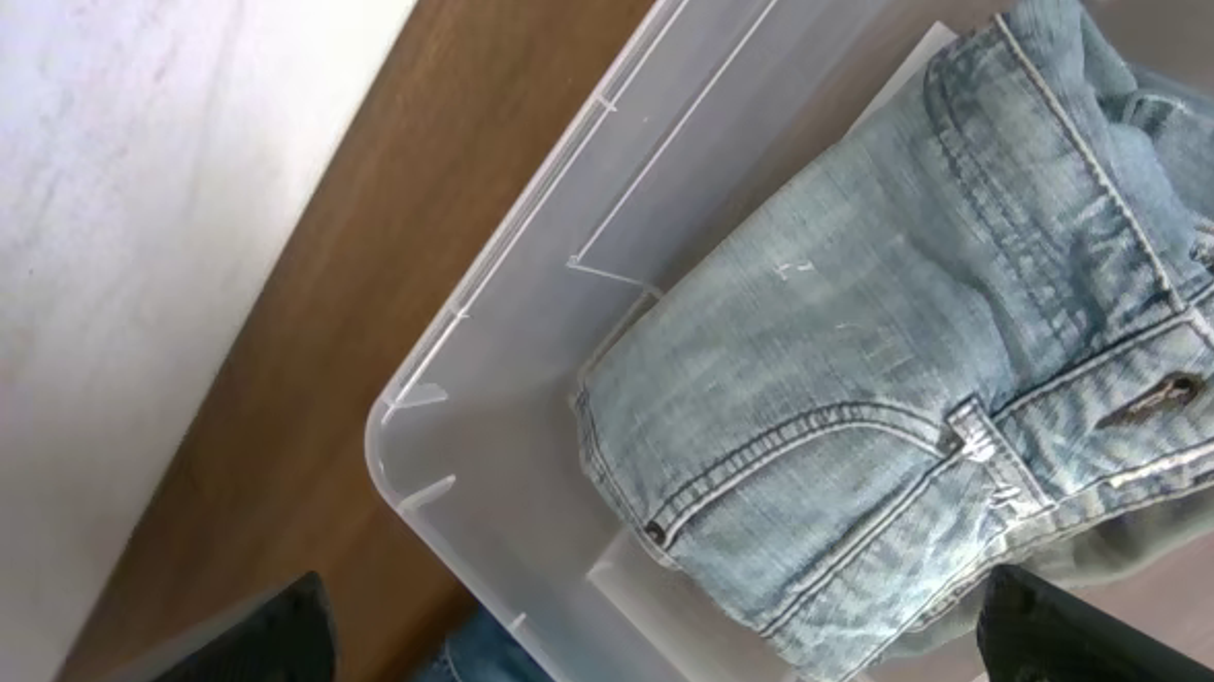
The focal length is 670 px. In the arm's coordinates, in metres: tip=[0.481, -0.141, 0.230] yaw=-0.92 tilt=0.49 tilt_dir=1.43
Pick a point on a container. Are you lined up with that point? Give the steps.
Container: at (738, 85)
Going straight down, the gripper lands at: (832, 389)
Gap right in the image ≈ -0.038 m
Gap up in the image ≈ 0.128 m
Image right, in the arm's axes = (cos(yaw), sin(yaw)) = (cos(-0.92), sin(-0.92)) = (0.606, -0.796)
Image up, in the arm's axes = (-sin(yaw), cos(yaw)) = (0.796, 0.606)
Move = gap right × image right + gap up × image up = -0.038 × (0.606, -0.796) + 0.128 × (0.796, 0.606) = (0.079, 0.108) m
Target = tip + move = (0.481, -0.141) + (0.079, 0.108) = (0.560, -0.033) m
Distance to move = √(0.079² + 0.108²) = 0.134 m
Lined up (within 0.02 m)? 0.134 ≥ 0.02, so no
